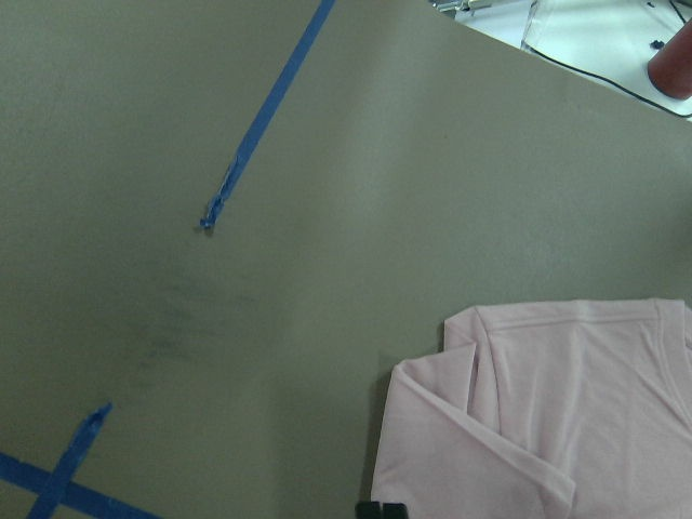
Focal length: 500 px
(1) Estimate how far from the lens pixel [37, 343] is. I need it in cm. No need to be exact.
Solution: 26 centimetres
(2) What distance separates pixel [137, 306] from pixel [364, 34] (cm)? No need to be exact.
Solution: 26 centimetres
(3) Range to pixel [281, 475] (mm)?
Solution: 255 millimetres
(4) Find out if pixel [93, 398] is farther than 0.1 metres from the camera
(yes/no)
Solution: yes
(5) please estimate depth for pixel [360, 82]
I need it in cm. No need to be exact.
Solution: 37 centimetres
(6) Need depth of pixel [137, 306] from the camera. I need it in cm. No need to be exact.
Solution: 27 centimetres
